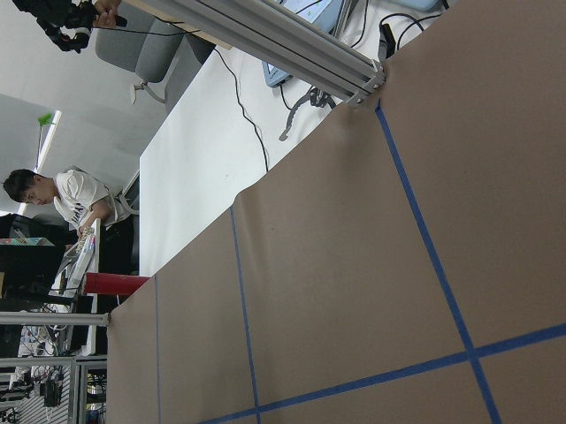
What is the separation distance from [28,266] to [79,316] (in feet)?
2.786

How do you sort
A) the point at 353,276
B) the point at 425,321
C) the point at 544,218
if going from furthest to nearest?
1. the point at 353,276
2. the point at 425,321
3. the point at 544,218

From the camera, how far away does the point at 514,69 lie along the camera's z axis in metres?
0.444

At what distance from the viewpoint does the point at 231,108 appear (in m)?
1.180

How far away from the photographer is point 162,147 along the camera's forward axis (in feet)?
5.139

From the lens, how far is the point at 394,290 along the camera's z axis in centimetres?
51.5

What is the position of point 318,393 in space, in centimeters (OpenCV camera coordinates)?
(5.0, 26.2, 58.5)

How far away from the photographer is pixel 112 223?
250.0 cm

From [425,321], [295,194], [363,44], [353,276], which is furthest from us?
[363,44]

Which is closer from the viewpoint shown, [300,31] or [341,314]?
[300,31]

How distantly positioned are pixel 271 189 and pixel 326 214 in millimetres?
161

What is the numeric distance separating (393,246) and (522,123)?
20.2cm

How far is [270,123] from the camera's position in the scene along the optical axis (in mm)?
1002

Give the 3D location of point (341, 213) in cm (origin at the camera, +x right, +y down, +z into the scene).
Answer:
(8.6, 0.4, 61.1)

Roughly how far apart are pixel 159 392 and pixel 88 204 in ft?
5.754

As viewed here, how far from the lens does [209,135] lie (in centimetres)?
126.0

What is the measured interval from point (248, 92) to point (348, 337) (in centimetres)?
76.6

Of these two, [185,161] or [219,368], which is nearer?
[219,368]

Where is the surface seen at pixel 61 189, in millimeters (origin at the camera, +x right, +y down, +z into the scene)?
(-1347, -129, 2472)

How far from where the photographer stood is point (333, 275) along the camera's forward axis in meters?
0.602

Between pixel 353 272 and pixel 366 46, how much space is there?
45.0 cm

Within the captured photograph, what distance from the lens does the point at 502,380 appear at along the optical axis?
40.0 centimetres

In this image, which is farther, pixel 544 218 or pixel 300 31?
pixel 300 31
